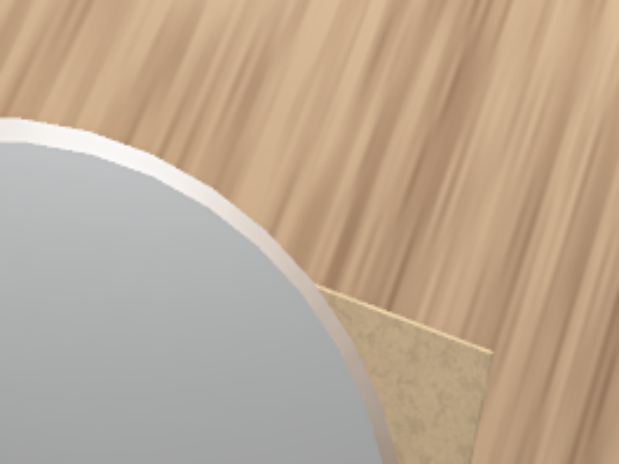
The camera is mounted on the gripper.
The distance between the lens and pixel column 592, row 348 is 11.7 inches.
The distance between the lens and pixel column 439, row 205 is 11.4 inches.
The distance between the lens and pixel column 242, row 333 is 5.5 inches.
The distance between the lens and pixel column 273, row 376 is 5.5 inches.
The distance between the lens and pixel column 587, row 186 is 12.1 inches.
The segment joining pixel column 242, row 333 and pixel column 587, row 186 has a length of 7.1 inches.
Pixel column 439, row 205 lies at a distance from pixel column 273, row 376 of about 6.1 inches.
